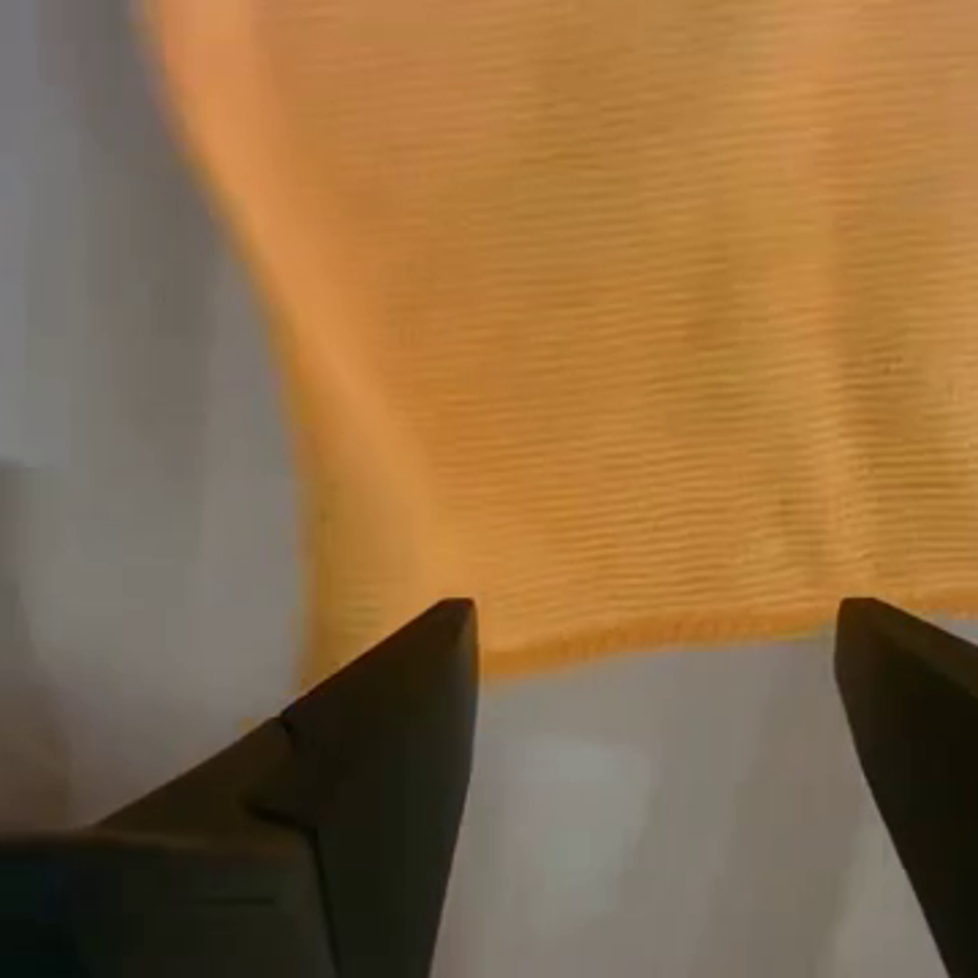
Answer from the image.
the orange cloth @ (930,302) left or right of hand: Right.
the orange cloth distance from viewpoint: 14.3 cm.
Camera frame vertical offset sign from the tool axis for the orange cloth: Up.
